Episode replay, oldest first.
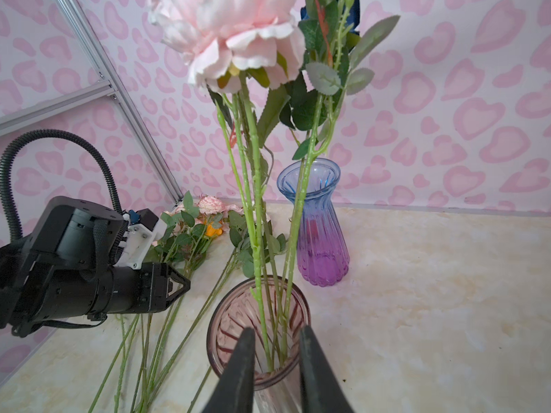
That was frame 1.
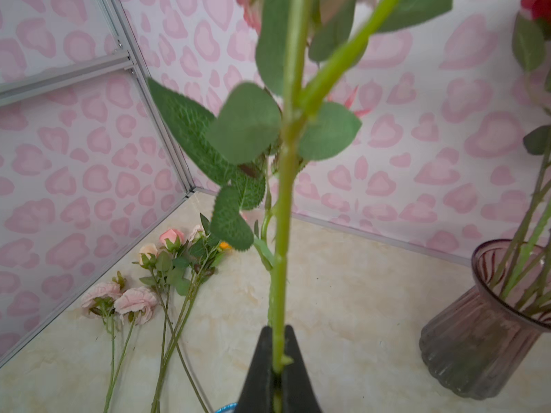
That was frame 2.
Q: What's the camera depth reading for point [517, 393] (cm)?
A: 32.4
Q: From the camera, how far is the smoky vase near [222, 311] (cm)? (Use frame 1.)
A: 22.9
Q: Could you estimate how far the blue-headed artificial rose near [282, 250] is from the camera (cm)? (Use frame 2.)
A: 7.3
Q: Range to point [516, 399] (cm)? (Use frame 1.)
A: 28.1
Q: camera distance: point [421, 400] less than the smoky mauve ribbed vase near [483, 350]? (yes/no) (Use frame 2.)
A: No
